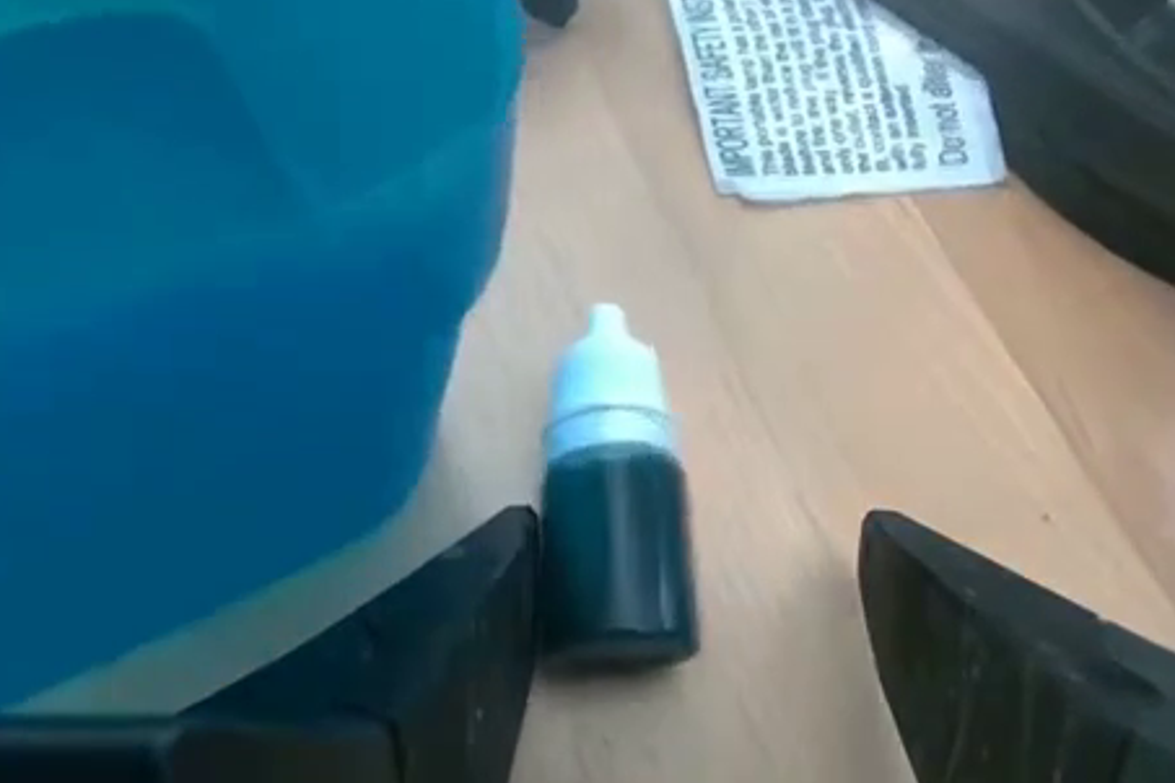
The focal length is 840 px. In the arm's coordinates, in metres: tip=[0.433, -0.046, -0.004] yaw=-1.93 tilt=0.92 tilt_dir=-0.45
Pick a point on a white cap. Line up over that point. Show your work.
White cap: at (610, 410)
Going straight down, the gripper lands at: (703, 580)
Gap right in the image ≈ -0.014 m
Gap up in the image ≈ 0.017 m
Image right, in the arm's axes = (cos(yaw), sin(yaw)) = (cos(-1.93), sin(-1.93)) = (-0.352, -0.936)
Image up, in the arm's axes = (-sin(yaw), cos(yaw)) = (0.936, -0.352)
Move = gap right × image right + gap up × image up = -0.014 × (-0.352, -0.936) + 0.017 × (0.936, -0.352) = (0.021, 0.007) m
Target = tip + move = (0.433, -0.046) + (0.021, 0.007) = (0.454, -0.039) m
Distance to move = √(0.021² + 0.007²) = 0.022 m
Already lined up (within 0.02 m)? 0.022 ≥ 0.02, so no
